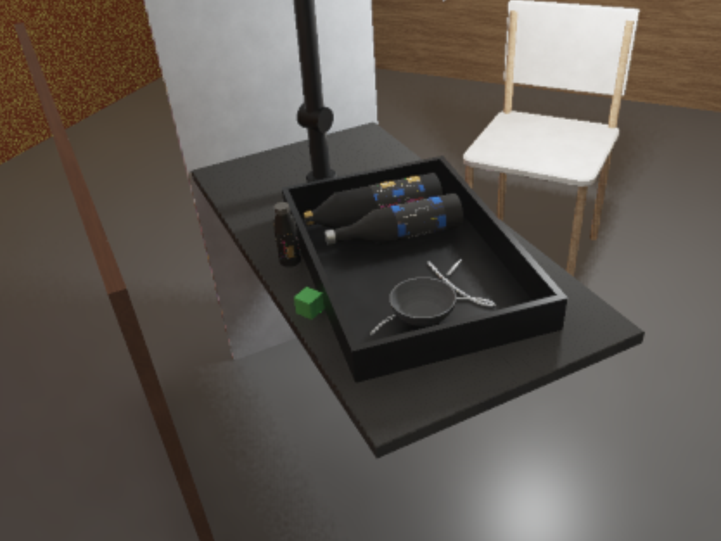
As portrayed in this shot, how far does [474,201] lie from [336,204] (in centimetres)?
30.3

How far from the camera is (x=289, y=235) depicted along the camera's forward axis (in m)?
1.469

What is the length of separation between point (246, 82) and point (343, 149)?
30.8 cm

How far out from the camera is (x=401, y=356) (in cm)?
121.0

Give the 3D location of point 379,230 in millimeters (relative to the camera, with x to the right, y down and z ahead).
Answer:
(41, -84, 1508)

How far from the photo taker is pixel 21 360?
2.383m

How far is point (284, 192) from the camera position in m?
1.624

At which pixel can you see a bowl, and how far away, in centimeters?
[422, 301], 136.5 centimeters

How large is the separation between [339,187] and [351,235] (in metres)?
0.200

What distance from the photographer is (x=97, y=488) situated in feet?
6.298

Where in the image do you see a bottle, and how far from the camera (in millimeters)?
(286, 235), 1467 millimeters

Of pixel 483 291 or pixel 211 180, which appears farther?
pixel 211 180

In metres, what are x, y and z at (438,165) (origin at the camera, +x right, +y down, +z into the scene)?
(0.189, -0.254, 1.716)

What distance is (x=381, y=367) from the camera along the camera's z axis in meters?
1.210

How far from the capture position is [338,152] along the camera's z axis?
1.938 metres

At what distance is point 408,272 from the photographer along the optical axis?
4.802 ft

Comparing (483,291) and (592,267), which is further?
(592,267)

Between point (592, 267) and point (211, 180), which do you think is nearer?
point (211, 180)

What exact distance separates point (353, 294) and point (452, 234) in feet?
0.975
